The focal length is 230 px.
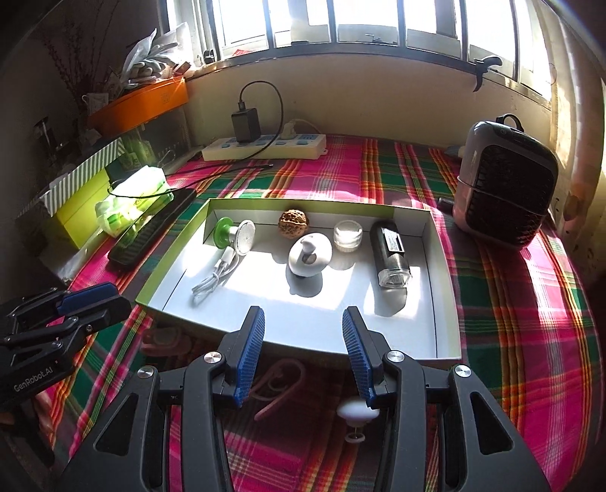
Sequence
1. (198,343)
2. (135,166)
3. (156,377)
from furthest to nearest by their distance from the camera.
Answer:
1. (135,166)
2. (198,343)
3. (156,377)

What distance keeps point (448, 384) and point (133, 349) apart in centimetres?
23.5

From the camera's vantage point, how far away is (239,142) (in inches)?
16.54

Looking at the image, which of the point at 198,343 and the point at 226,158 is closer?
the point at 198,343

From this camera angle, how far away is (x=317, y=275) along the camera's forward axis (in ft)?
0.665

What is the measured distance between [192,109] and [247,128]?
0.811 ft

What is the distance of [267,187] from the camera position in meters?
0.321

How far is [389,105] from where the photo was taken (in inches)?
15.17

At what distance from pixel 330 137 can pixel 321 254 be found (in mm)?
370

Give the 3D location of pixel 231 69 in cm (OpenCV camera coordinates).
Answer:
(-16.1, -43.0, 39.7)

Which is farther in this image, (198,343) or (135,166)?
(135,166)

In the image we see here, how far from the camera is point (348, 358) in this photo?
4.76 inches

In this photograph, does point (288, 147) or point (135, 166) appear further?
point (135, 166)

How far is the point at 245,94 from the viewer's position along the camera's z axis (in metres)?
0.438

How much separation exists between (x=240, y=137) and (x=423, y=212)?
1.213 ft

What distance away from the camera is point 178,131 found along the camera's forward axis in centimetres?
47.4

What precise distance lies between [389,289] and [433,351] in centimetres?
6.5

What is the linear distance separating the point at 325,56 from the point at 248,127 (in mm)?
224

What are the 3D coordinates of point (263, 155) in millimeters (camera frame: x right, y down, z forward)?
(-70, -181, 399)

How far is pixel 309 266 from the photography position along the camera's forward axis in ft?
0.625

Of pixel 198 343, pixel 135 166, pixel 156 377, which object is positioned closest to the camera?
pixel 156 377

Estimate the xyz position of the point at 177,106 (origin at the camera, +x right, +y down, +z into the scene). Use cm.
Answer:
(-29.0, -34.3, 40.6)

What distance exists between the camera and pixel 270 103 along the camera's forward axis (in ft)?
1.460
